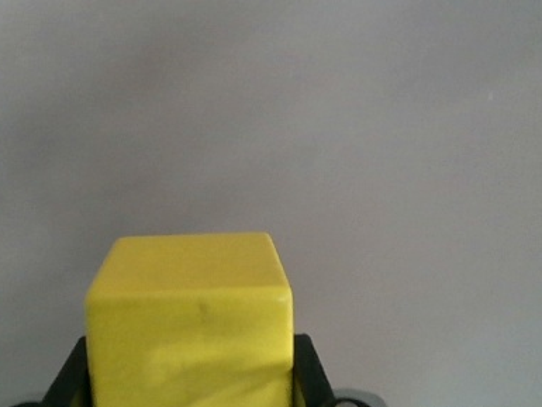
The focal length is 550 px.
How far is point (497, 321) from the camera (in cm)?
40.1
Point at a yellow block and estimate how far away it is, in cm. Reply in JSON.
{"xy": [189, 311], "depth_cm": 13.7}
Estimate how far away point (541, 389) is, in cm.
43.0
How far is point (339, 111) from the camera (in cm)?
33.2
